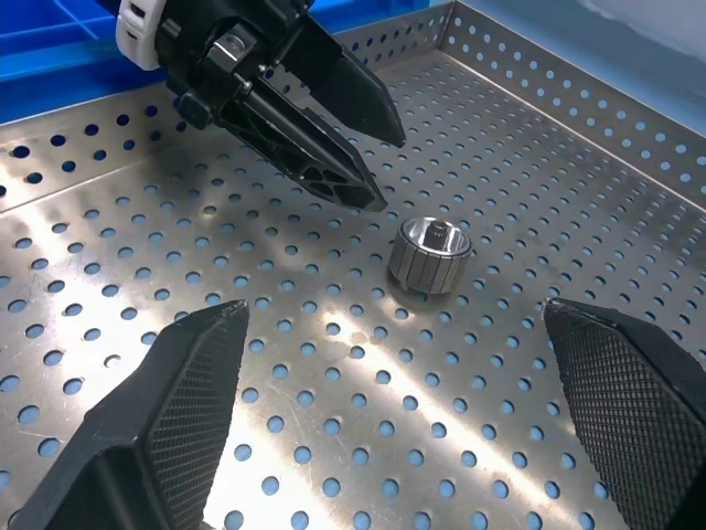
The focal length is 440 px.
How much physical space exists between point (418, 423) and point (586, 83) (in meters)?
0.319

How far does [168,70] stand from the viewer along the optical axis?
0.598ft

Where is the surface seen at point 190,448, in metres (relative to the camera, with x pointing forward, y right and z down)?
(0.068, -0.025, 0.029)

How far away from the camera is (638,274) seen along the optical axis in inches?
10.85

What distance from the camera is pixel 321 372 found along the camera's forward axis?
0.632 ft

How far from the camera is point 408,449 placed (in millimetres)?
179

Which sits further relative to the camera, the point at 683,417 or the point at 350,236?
the point at 350,236

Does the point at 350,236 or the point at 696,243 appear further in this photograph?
the point at 696,243

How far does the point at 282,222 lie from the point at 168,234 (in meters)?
0.060

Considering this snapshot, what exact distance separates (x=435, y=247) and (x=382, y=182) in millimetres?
75

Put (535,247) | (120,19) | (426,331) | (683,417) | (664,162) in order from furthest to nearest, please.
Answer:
1. (664,162)
2. (535,247)
3. (426,331)
4. (120,19)
5. (683,417)

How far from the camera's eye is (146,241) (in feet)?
0.720

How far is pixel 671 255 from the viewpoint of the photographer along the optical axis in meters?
0.293

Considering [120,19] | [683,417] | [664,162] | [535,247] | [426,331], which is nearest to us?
[683,417]

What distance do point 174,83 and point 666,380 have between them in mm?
199

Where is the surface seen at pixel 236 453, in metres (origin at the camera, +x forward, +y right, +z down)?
(0.166, -0.043, 0.073)

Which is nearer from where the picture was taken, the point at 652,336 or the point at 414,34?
the point at 652,336

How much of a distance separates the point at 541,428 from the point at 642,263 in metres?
0.157

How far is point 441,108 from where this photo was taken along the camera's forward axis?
356mm

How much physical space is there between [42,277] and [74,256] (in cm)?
1.7

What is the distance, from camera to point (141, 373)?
0.067 m

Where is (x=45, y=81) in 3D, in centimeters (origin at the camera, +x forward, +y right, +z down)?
(19.8, -13.9, -8.4)

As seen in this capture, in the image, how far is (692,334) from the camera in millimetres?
252
